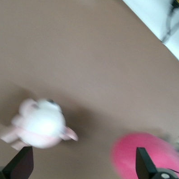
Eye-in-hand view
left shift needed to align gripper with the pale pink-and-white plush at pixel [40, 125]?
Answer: yes
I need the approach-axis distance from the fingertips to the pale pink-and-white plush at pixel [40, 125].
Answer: 0.207 meters
